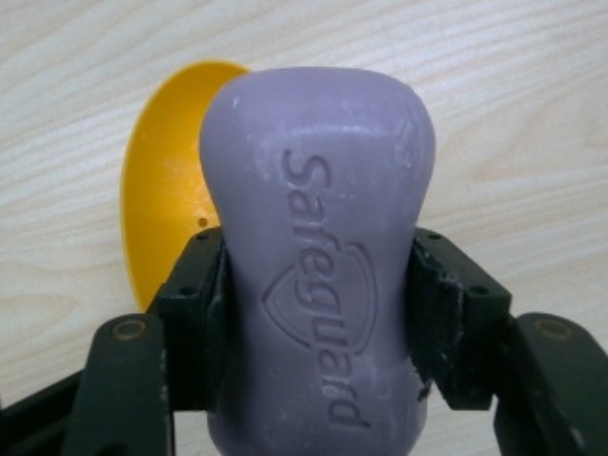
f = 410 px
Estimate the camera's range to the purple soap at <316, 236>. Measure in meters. About 0.076 meters.
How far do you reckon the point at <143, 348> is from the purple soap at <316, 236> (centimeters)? Best guess: 3.5 centimeters.
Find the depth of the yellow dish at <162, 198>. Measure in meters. Around 0.147 meters.
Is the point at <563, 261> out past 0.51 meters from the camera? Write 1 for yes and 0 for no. 0
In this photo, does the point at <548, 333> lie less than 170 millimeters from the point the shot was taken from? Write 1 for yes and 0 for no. 1
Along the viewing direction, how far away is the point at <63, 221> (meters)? Depth: 0.188 meters.
